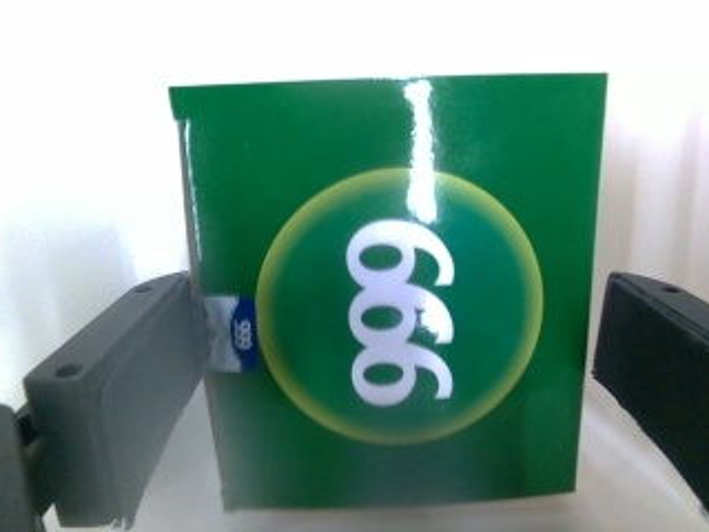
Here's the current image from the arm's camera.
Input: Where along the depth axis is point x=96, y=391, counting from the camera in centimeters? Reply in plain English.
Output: Point x=96, y=391 sits 6.4 cm from the camera.
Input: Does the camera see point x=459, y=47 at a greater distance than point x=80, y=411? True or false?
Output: True.
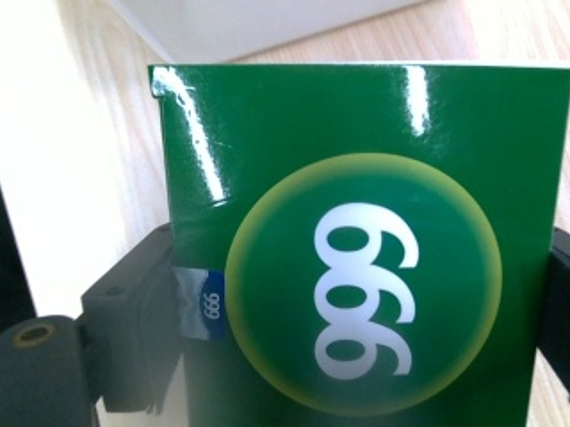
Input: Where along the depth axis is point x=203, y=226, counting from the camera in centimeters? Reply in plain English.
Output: Point x=203, y=226 sits 7.8 cm from the camera.
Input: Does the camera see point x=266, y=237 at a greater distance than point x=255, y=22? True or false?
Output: False.
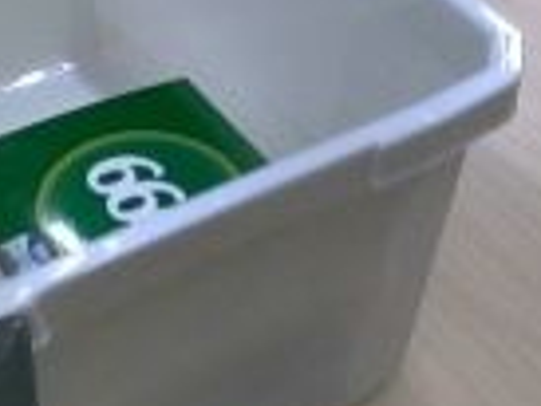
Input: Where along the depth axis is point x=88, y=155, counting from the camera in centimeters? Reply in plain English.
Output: Point x=88, y=155 sits 23.4 cm from the camera.
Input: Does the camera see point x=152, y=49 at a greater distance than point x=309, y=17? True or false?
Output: True.
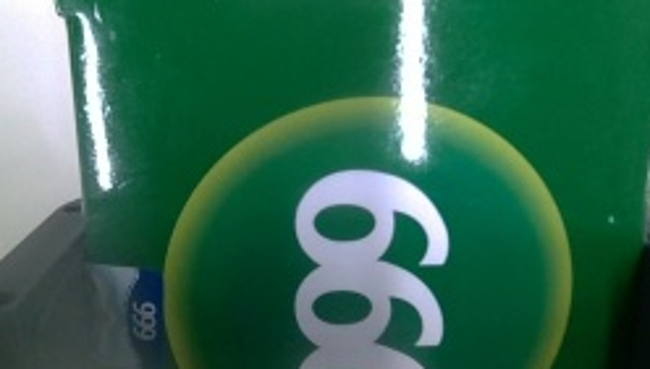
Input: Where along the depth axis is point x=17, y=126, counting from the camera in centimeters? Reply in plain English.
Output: Point x=17, y=126 sits 23.3 cm from the camera.
